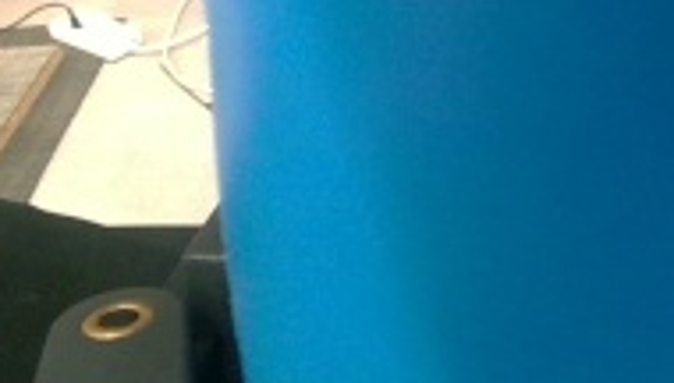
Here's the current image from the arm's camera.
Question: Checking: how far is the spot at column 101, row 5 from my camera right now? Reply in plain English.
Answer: From where the picture was taken, the spot at column 101, row 5 is about 8.2 feet away.

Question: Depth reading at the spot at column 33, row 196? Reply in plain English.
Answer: The camera sees the spot at column 33, row 196 at a depth of 5.9 feet.

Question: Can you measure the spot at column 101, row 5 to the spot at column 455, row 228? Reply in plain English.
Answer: The estimated distance from the spot at column 455, row 228 to the spot at column 101, row 5 is 8.6 feet.

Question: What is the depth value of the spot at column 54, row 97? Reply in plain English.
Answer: The spot at column 54, row 97 lies at roughly 6.9 feet from the camera.

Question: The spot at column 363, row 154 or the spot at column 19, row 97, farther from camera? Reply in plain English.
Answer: Between the spot at column 363, row 154 and the spot at column 19, row 97, the more distant from the lens is the spot at column 19, row 97.

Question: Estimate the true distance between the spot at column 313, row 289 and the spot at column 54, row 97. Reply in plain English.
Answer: distance from the spot at column 313, row 289 to the spot at column 54, row 97 is roughly 7.2 feet

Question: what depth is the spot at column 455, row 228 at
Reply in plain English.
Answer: The distance from the camera to the spot at column 455, row 228 is 0.2 feet.

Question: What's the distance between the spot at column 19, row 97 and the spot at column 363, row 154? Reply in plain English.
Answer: The 3D distance between the spot at column 19, row 97 and the spot at column 363, row 154 comes to 7.1 feet.

